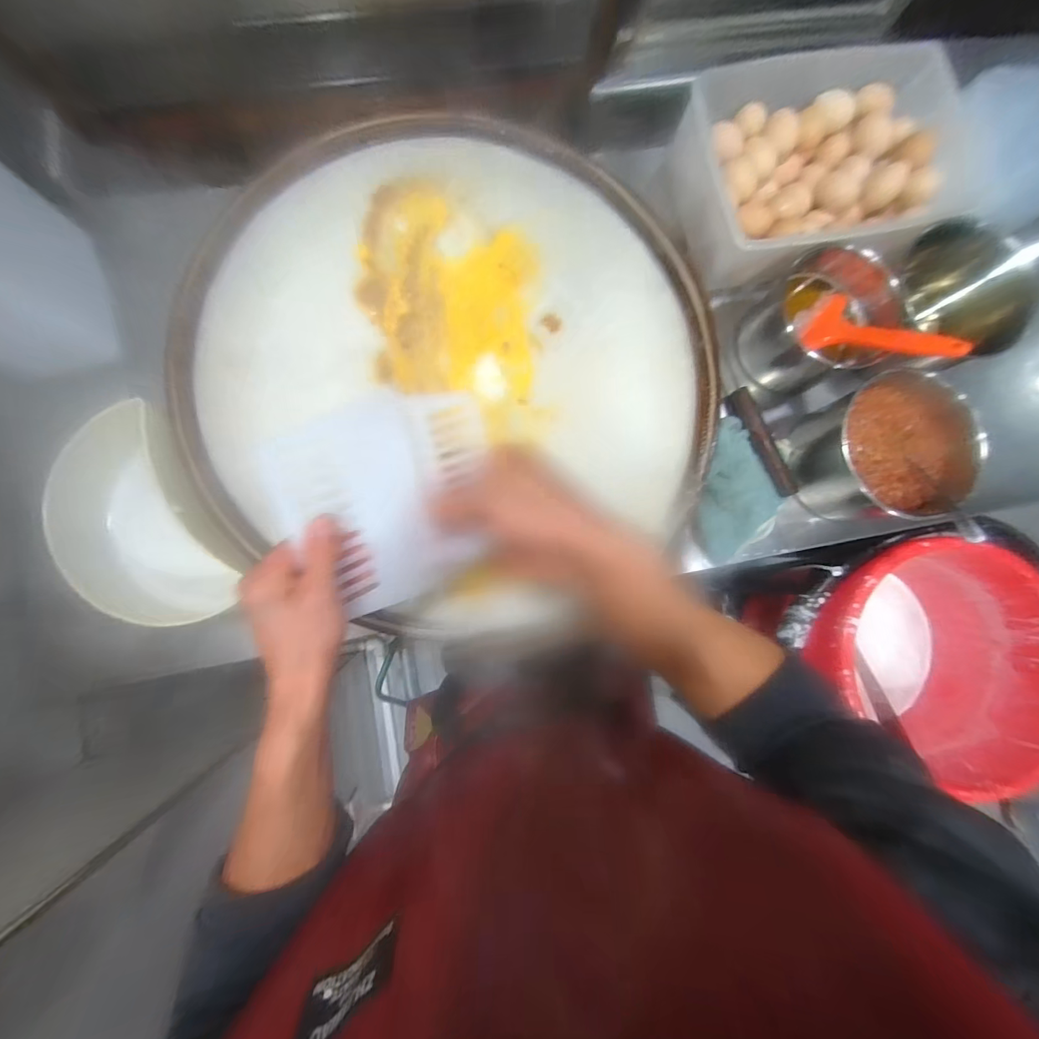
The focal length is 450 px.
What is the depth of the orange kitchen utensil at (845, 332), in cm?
52.2
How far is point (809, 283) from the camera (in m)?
0.52
